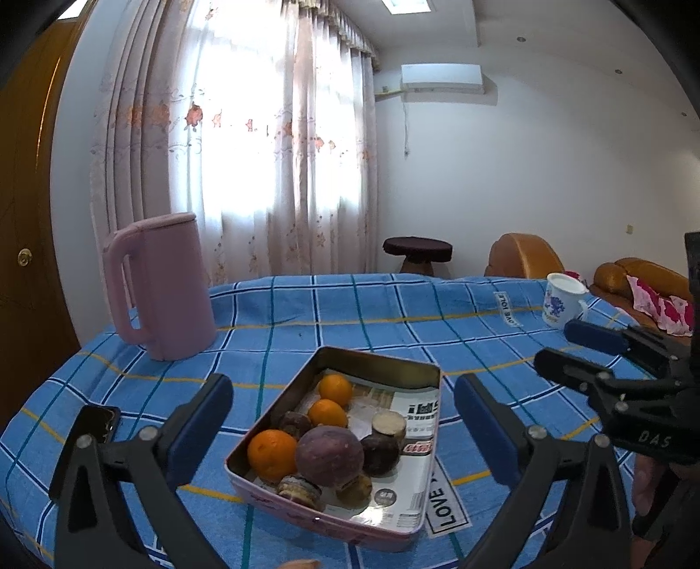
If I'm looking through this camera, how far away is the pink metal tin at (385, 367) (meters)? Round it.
Looks like 0.30m.
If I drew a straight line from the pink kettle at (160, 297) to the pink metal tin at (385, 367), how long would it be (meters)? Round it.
Straight line: 0.32m.
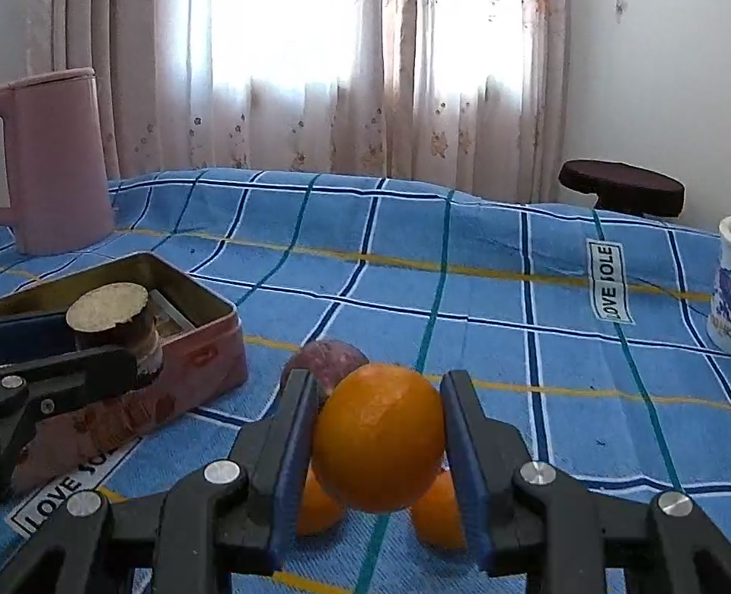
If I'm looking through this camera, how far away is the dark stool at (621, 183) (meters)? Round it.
Looks like 1.71m.
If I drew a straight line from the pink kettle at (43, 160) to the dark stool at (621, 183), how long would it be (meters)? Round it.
Straight line: 1.96m.
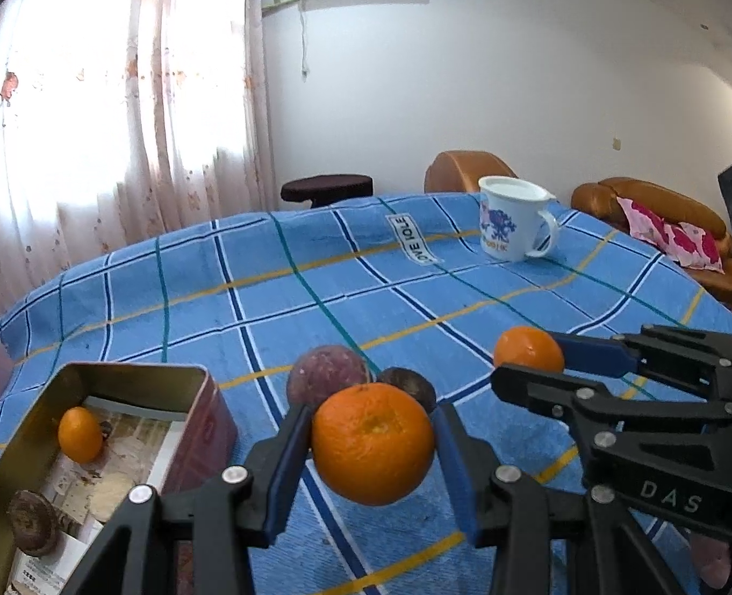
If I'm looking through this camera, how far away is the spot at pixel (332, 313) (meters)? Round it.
Looks like 0.30m.
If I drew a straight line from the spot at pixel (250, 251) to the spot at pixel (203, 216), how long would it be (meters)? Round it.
Straight line: 1.44m.
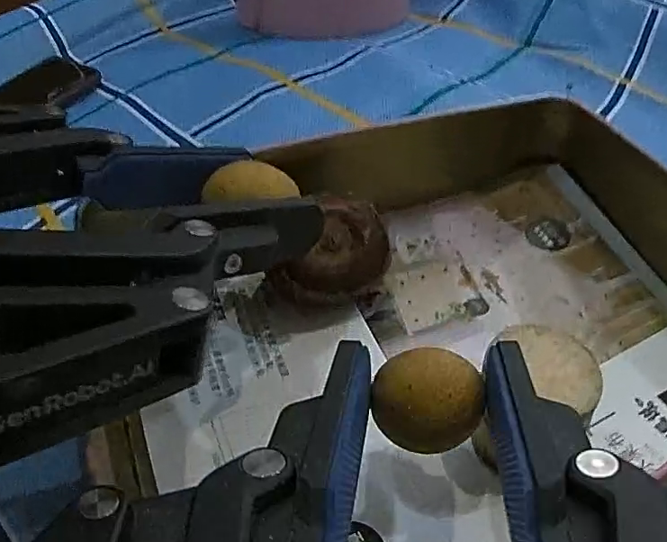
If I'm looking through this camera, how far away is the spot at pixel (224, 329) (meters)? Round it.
Looks like 0.19m.
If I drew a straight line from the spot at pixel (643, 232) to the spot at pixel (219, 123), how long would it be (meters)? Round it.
Straight line: 0.21m.
